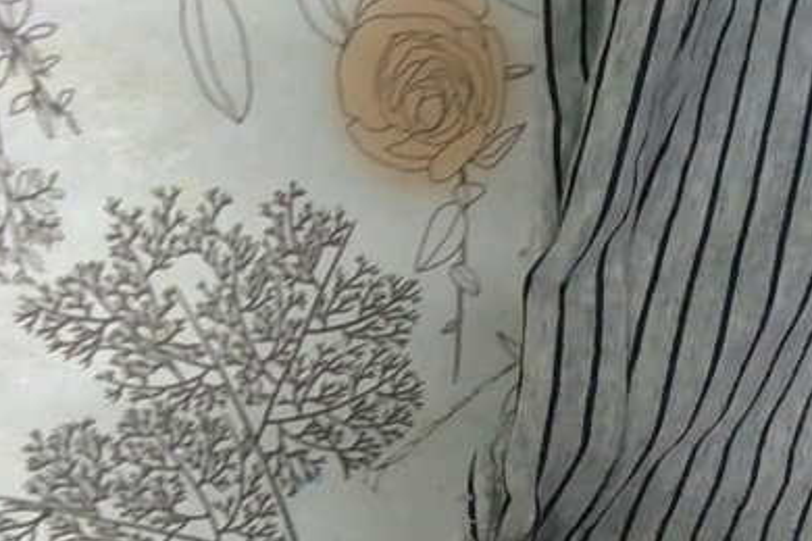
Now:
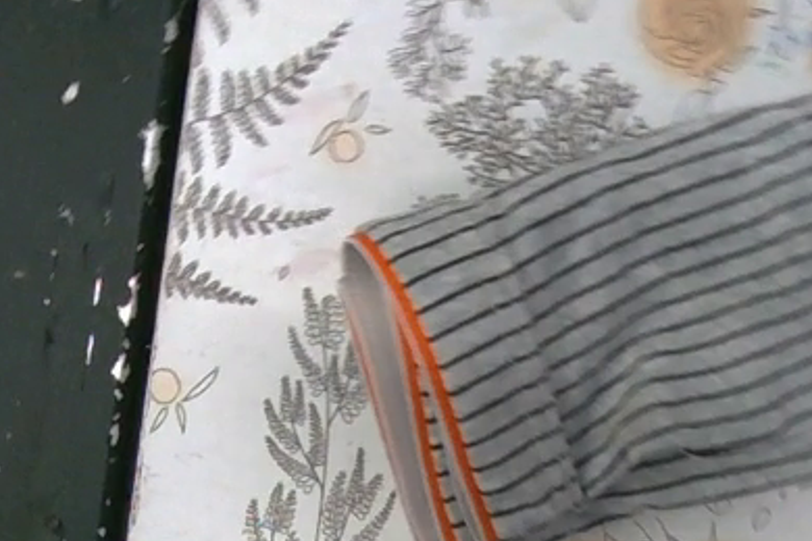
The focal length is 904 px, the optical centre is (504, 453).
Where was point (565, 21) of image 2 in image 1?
[213, 123]
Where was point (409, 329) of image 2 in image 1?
out of view
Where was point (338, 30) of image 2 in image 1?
out of view
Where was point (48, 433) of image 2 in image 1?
out of view
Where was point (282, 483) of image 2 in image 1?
out of view
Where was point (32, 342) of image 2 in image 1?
out of view
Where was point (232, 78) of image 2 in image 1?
out of view
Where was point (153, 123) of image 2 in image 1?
out of view
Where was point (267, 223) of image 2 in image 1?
out of view
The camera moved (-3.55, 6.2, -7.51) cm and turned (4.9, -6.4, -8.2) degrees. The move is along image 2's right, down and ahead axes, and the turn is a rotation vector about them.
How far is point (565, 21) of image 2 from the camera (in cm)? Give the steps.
Match in image 1: (213, 123)
Lens distortion: small
With the camera's turn undone = (213, 123) rotated by (-4.9, 6.4, 8.2) degrees = (369, 186)
Shift in x = 369 - 565 = -196 px
Pixels from centre = 369 - 504 = -135 px
Depth = (focal length × move right - pixels from centre × move ahead) / shift = (904 × (-3.55) - (-135) × (-7.51)) / (-196) = (-3209.2 - 1013.85) / (-196) = -4223.05 / (-196) = 21.5 cm
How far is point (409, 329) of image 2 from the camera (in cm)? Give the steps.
Match in image 1: out of view, so can't triangulate
Estimated depth ≈ 18.6 cm
